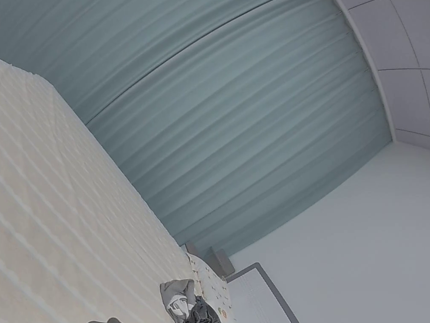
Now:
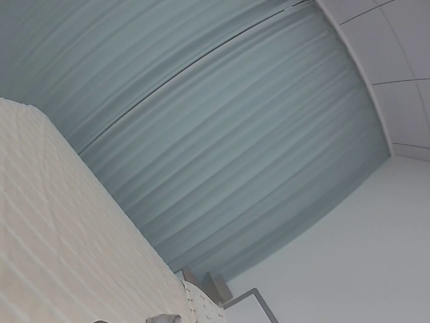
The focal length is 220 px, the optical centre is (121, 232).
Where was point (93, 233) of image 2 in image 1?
[106, 199]
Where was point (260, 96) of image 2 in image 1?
[267, 73]
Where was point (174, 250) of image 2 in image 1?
[180, 222]
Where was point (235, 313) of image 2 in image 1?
[238, 286]
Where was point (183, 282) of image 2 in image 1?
[188, 255]
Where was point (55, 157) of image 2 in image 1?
[64, 125]
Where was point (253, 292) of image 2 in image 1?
[256, 266]
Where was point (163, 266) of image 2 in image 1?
[169, 238]
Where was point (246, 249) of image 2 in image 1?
[249, 225]
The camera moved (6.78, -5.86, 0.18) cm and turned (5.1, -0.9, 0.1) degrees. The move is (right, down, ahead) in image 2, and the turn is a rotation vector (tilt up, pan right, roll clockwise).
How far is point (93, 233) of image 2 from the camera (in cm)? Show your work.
Same point in image 1: (106, 199)
Lens distortion: small
Without the rotation = (106, 199) rotated by (-5.1, 0.9, -0.1) degrees = (110, 219)
Parallax in x = 110 - 93 = 17 px
Pixels from centre = 110 - 121 = -11 px
Depth = (focal length * move right - pixels from centre * move ahead) / parallax = (220 * 6.78 - (-11) * 0.18) / 17 = (1491.6 - (-1.98)) / 17 = 1493.58 / 17 = 87.9 cm
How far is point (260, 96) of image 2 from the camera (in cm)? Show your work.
Same point in image 1: (267, 73)
Lens distortion: too large to triangulate
Depth by eye: about 134.8 cm
